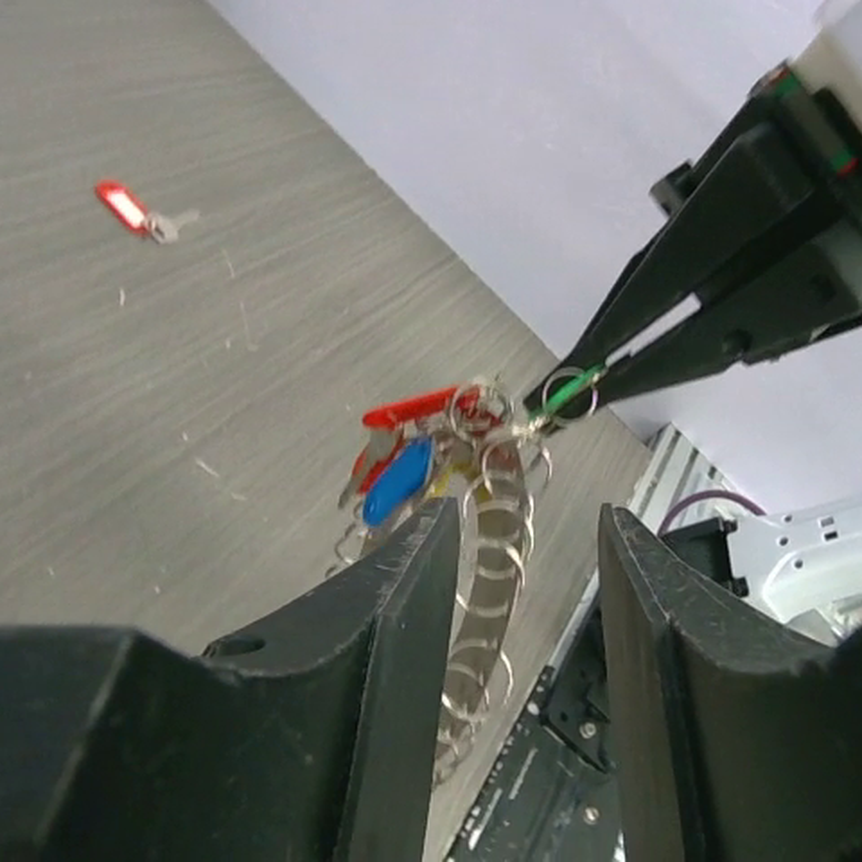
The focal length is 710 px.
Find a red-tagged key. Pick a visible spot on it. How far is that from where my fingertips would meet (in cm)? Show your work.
Where the fingertips would meet: at (524, 514), depth ≈ 14.9 cm
Red-tagged key: at (117, 198), depth ≈ 51.3 cm
Forward = object depth - fingertip depth = 51.3 - 14.9 = 36.4 cm
Right of the fingertips ≈ -30.6 cm
Down from the fingertips ≈ -19.0 cm
Total distance = sqrt(forward^2 + right^2 + down^2) = sqrt(36.4^2 + (-30.6)^2 + (-19.0)^2) = 51.2 cm
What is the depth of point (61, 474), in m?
0.395
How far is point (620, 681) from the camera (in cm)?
10.5
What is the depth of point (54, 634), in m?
0.034
